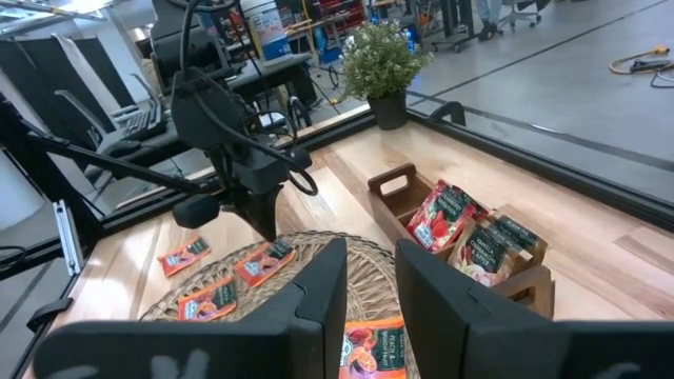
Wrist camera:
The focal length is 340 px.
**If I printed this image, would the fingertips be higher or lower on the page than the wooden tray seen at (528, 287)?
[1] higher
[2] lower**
[1] higher

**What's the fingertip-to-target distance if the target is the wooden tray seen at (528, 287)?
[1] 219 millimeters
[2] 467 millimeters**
[1] 219 millimeters

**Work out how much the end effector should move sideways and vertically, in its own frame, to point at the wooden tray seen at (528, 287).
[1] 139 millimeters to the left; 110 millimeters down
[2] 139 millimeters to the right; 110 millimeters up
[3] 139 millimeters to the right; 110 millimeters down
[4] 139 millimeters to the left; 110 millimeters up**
[3] 139 millimeters to the right; 110 millimeters down

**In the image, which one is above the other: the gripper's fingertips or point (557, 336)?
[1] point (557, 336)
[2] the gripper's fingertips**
[2] the gripper's fingertips

